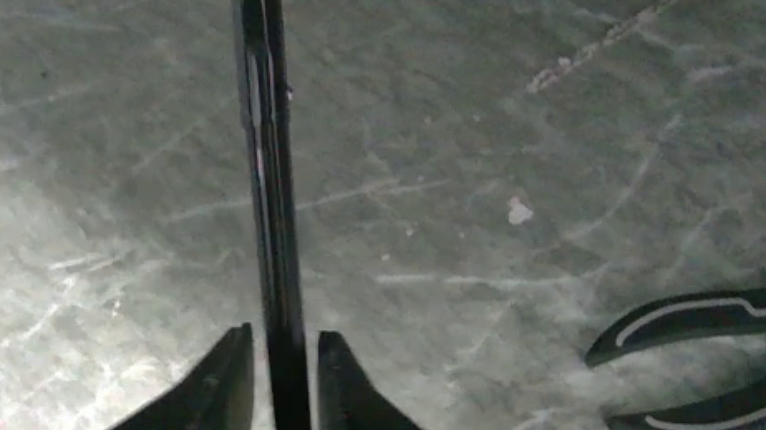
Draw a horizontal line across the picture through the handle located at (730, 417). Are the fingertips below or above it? above
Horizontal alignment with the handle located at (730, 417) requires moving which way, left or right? right
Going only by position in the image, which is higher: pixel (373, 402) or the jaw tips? the jaw tips
